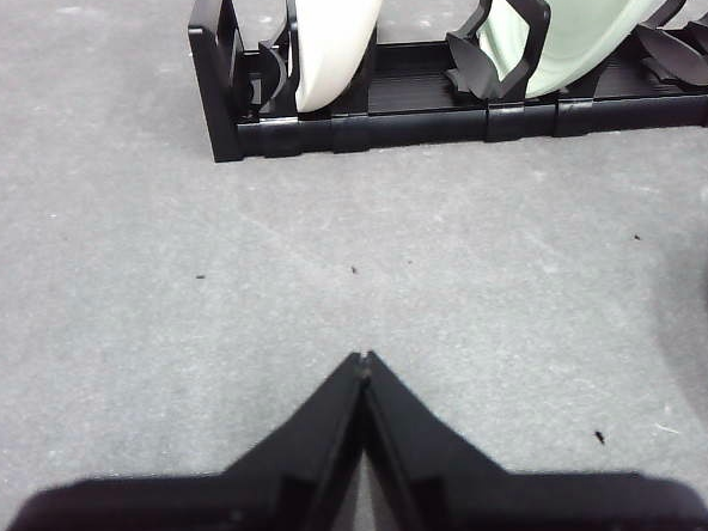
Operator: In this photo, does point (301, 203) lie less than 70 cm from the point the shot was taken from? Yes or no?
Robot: Yes.
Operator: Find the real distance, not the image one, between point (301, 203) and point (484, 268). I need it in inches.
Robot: About 4.1 in apart.
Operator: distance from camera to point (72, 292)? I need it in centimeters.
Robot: Depth: 25.2 cm.
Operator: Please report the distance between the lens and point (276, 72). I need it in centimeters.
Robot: 35.5 cm or so.
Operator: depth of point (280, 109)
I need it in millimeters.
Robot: Depth: 320 mm.
